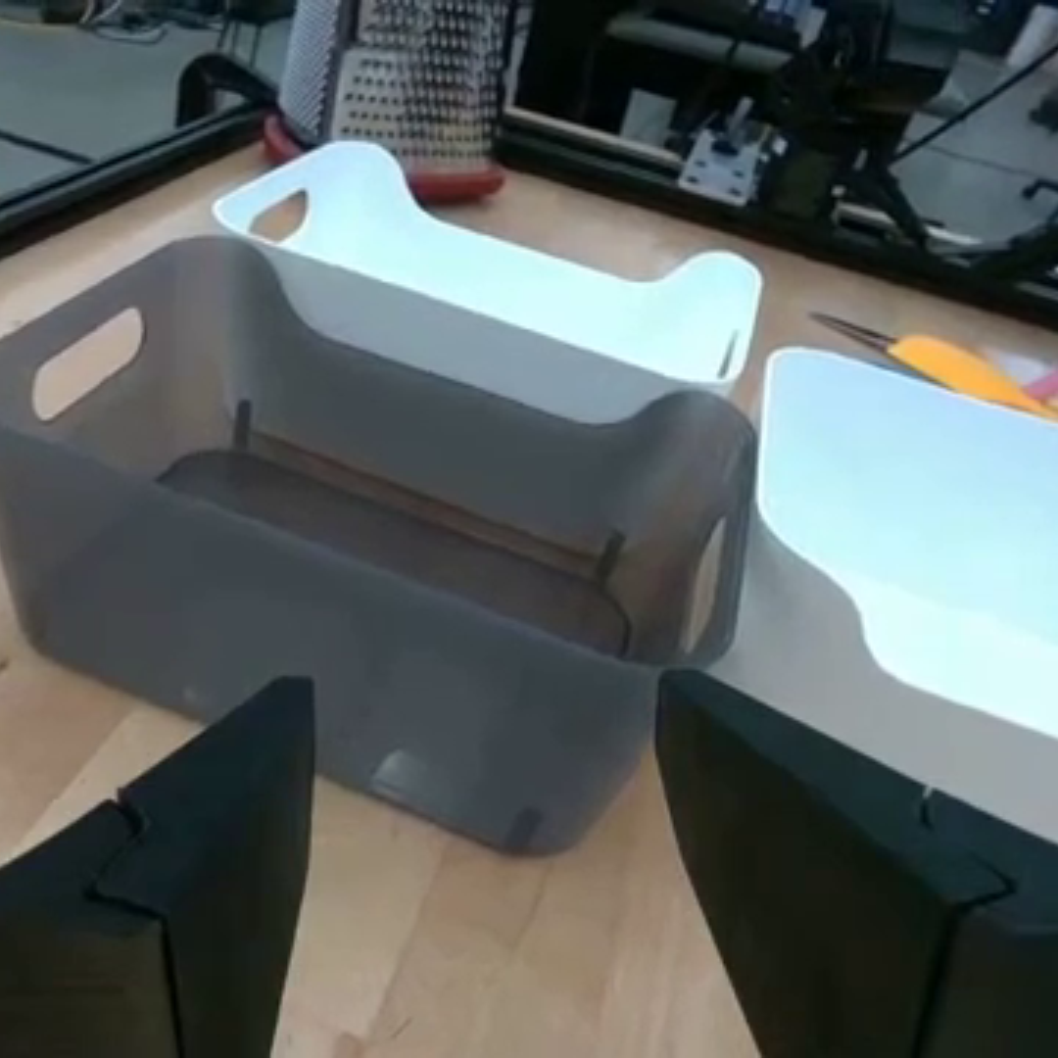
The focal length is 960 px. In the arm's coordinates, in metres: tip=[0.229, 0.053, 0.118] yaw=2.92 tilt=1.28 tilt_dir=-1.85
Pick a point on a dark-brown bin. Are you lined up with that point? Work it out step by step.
Dark-brown bin: pixel (321, 559)
Spot straight below the gripper: below the image
Offset right in the image ≈ -0.016 m
Offset up in the image ≈ 0.086 m
Image right, in the arm's axes = (cos(yaw), sin(yaw)) = (cos(2.92), sin(2.92)) = (-0.976, 0.220)
Image up, in the arm's axes = (-sin(yaw), cos(yaw)) = (-0.220, -0.976)
Move = offset right × image right + offset up × image up = -0.016 × (-0.976, 0.220) + 0.086 × (-0.220, -0.976) = (-0.003, -0.087) m
Target = tip + move = (0.229, 0.053) + (-0.003, -0.087) = (0.226, -0.034) m
Length of the move = √((-0.003)² + (-0.087)²) = 0.087 m
Lined up (within 0.02 m)? 0.087 ≥ 0.02, so no
